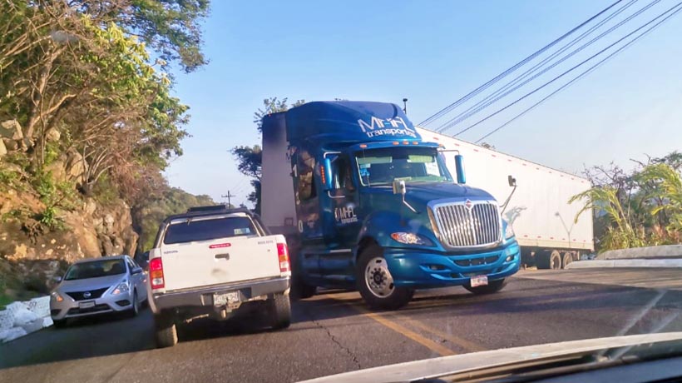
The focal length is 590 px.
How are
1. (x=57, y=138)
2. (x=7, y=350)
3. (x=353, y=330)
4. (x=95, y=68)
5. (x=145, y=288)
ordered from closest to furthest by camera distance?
(x=353, y=330)
(x=7, y=350)
(x=145, y=288)
(x=95, y=68)
(x=57, y=138)

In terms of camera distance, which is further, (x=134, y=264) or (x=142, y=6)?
(x=142, y=6)

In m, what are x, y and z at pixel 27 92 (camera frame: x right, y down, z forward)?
(-11.46, -3.64, 21.58)

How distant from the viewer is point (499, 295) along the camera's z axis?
34.2 feet

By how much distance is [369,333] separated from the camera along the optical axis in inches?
299

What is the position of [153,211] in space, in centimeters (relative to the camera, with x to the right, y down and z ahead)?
(-1819, 198, 5719)

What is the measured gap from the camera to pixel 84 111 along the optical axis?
26.9 m

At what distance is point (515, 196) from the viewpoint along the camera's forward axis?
19.0 meters

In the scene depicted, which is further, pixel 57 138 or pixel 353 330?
pixel 57 138

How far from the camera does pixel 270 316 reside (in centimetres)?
868

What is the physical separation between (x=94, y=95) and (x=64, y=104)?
2259 millimetres

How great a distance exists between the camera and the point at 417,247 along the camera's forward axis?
9047 mm

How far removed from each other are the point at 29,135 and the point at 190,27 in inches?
300

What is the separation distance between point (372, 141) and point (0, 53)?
12276 mm

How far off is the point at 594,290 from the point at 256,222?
19.2ft

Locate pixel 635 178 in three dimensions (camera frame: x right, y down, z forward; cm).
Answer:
(988, -43, 1977)

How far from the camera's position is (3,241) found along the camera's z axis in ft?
67.9

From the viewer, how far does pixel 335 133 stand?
1164cm

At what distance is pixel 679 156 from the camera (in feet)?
109

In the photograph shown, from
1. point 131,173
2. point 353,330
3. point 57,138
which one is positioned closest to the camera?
point 353,330

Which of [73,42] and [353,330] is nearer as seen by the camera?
[353,330]

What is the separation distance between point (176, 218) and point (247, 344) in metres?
2.29

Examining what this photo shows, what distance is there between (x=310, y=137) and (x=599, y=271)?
851cm
